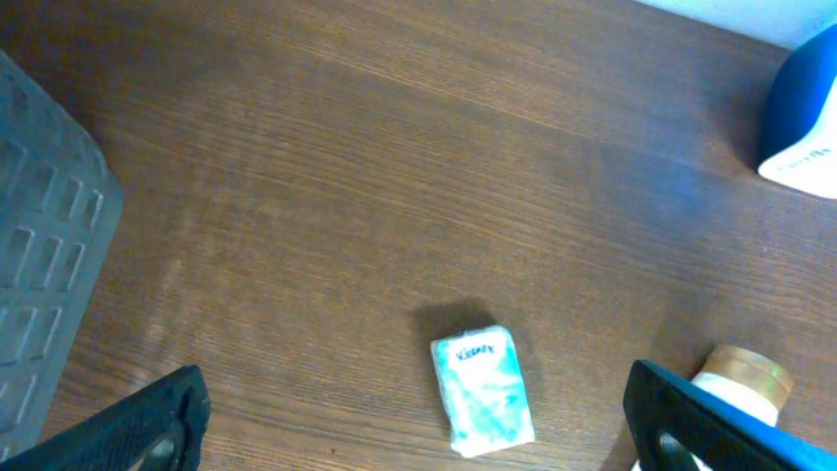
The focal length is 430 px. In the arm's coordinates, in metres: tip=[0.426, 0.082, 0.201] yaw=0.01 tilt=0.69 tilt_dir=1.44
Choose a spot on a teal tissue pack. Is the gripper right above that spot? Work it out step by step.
Teal tissue pack: at (475, 355)
Spot straight below the gripper: (383, 349)
Offset right in the picture ≈ 0.060 m
Offset up in the picture ≈ -0.002 m
Picture right, in the arm's axes = (cos(yaw), sin(yaw)) = (cos(0.01), sin(0.01)) = (1.000, 0.010)
Picture up, in the arm's axes = (-sin(yaw), cos(yaw)) = (-0.010, 1.000)
Move = offset right * picture right + offset up * picture up = 0.060 * (1.000, 0.010) + (-0.002) * (-0.010, 1.000) = (0.060, -0.001) m
New position = tip + move = (0.426, 0.082) + (0.060, -0.001) = (0.486, 0.081) m
Length of the move = sqrt(0.060^2 + (-0.001)^2) = 0.060 m
Lined up (within 0.02 m)? 0.060 >= 0.02, so no
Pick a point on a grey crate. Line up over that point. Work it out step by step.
Grey crate: at (59, 189)
Spot straight below the gripper: (383, 349)
Offset right in the picture ≈ -0.170 m
Offset up in the picture ≈ 0.081 m
Picture right, in the arm's axes = (cos(yaw), sin(yaw)) = (cos(0.01), sin(0.01)) = (1.000, 0.010)
Picture up, in the arm's axes = (-sin(yaw), cos(yaw)) = (-0.010, 1.000)
Move = offset right * picture right + offset up * picture up = -0.170 * (1.000, 0.010) + 0.081 * (-0.010, 1.000) = (-0.171, 0.079) m
New position = tip + move = (0.426, 0.082) + (-0.171, 0.079) = (0.255, 0.161) m
Length of the move = sqrt((-0.171)^2 + 0.079^2) = 0.188 m
Lined up already (within 0.02 m)? 0.188 >= 0.02, so no
